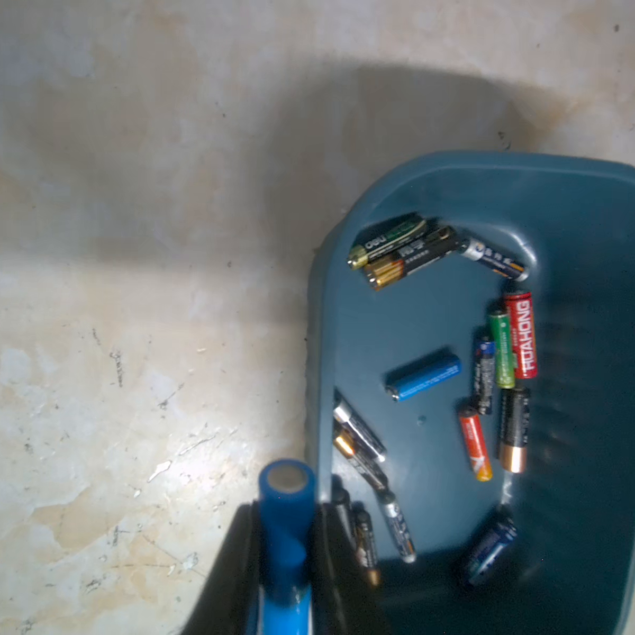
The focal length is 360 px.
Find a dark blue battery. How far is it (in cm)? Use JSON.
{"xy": [496, 538], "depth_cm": 22.2}
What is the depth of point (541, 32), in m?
0.192
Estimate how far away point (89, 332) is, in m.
0.168
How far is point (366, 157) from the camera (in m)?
0.182
